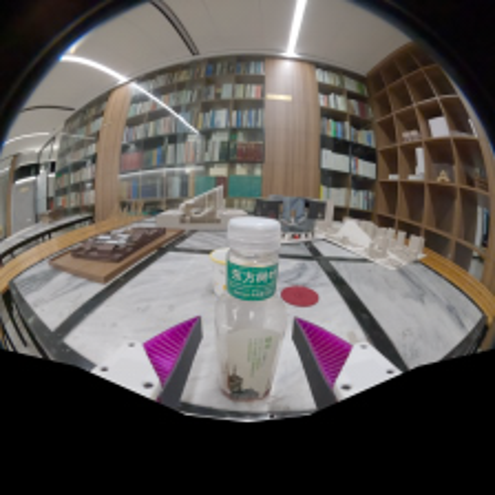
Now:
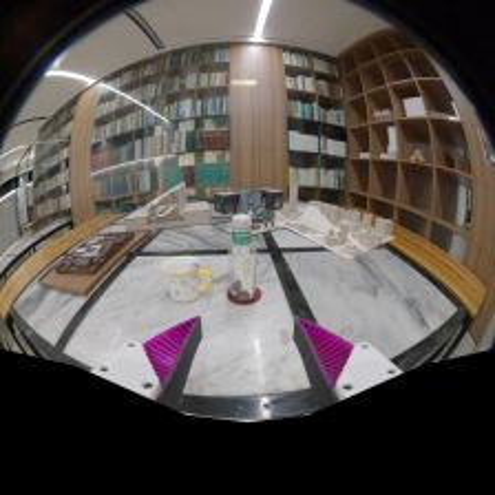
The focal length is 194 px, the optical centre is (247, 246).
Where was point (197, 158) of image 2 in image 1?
[230, 169]
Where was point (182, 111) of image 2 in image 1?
[217, 120]
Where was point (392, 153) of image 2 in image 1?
[419, 174]
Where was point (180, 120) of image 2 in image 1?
[214, 129]
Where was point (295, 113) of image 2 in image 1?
[327, 132]
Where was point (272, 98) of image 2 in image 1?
[306, 115]
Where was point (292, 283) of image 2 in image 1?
[347, 289]
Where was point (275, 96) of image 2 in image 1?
[308, 113]
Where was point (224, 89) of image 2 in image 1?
[259, 102]
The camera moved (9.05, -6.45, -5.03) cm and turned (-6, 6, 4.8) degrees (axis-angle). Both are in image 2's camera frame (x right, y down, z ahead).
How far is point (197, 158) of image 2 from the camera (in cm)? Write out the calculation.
Same point in image 1: (230, 169)
Lens distortion: too large to triangulate
Depth ≈ 226.6 cm
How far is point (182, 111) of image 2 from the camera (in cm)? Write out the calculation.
Same point in image 1: (217, 120)
Lens distortion: too large to triangulate
Depth ≈ 198.0 cm
